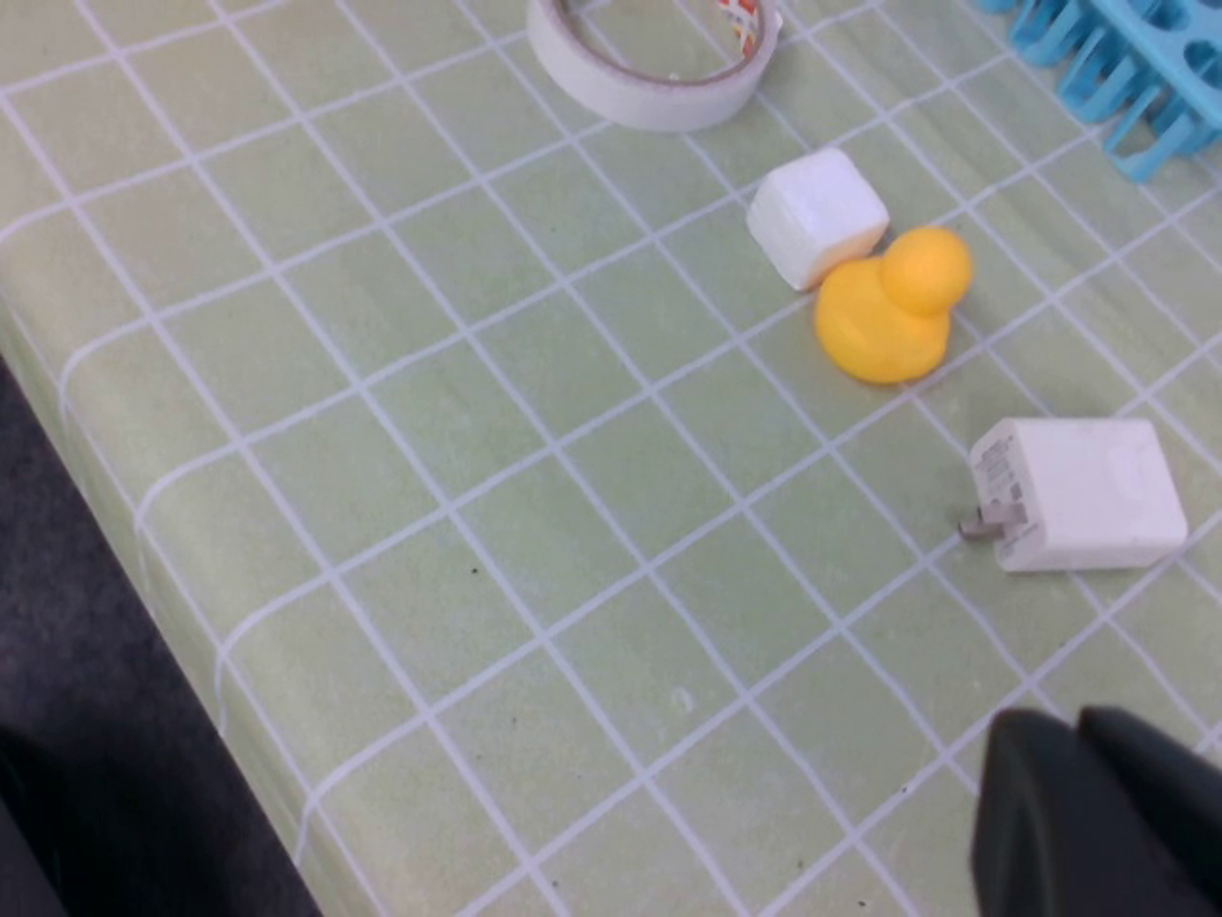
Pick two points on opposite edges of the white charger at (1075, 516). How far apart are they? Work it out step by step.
Actual size: about 5.0 cm
Opposite edges: (1075, 419), (1075, 570)
Size in pixels = 570 - 419 = 151 px
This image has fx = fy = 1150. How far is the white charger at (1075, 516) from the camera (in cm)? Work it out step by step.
Depth = focal length * actual size / size in pixels = 1150 * 5.0 / 151 = 38.1 cm
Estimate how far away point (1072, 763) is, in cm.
9.9
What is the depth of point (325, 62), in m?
0.416
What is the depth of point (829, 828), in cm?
33.7
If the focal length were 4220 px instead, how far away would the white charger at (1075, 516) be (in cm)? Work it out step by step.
Depth = focal length * actual size / size in pixels = 4220 * 5.0 / 151 = 139.7 cm
